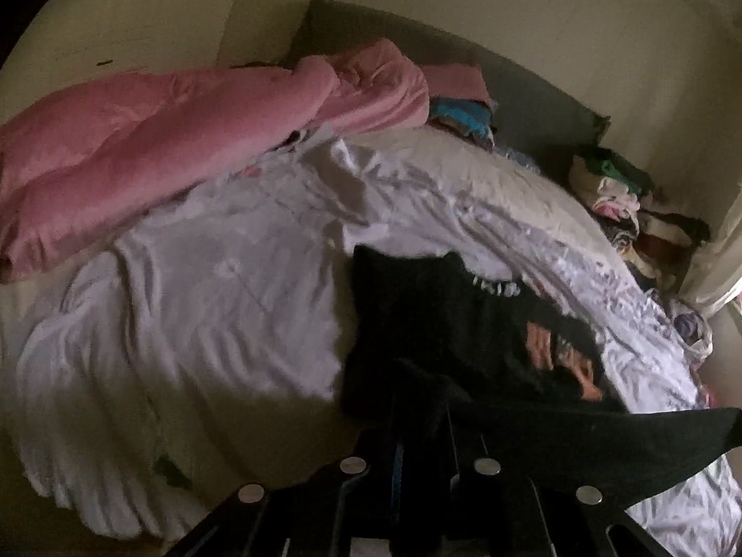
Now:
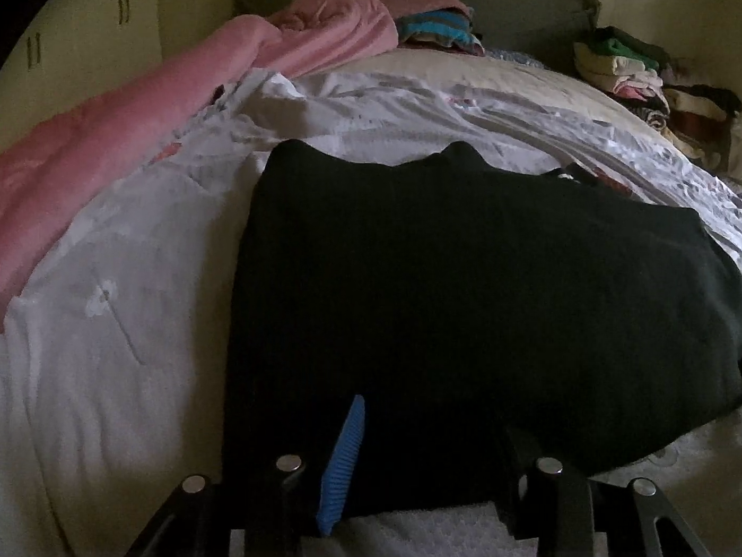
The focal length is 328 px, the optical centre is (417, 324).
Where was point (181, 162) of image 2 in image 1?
[270, 191]
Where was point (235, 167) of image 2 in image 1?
[323, 224]
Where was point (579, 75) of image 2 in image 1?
[568, 186]
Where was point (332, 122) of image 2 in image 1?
[380, 208]
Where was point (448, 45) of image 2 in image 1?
[465, 134]
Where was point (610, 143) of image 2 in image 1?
[559, 261]
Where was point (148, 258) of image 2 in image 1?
[266, 258]
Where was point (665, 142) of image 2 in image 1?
[618, 261]
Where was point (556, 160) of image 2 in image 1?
[511, 271]
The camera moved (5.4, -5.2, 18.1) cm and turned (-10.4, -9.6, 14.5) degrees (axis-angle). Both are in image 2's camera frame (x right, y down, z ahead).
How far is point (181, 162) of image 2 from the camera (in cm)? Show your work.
Match in image 1: (270, 191)
Lens distortion: too large to triangulate
Estimated depth ~ 26.9 cm
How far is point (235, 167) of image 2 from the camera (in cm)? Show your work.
Match in image 1: (323, 224)
Lens distortion: too large to triangulate
Estimated depth ~ 21.6 cm
